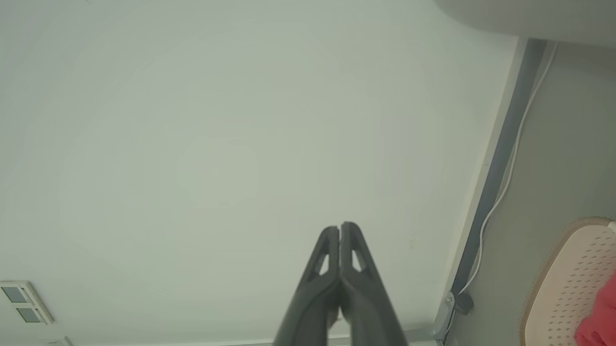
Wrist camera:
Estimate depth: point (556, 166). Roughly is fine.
58 cm
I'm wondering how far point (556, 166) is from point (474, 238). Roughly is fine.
32 cm
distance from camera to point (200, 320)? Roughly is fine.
93 cm
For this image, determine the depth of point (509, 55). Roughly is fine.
66 cm
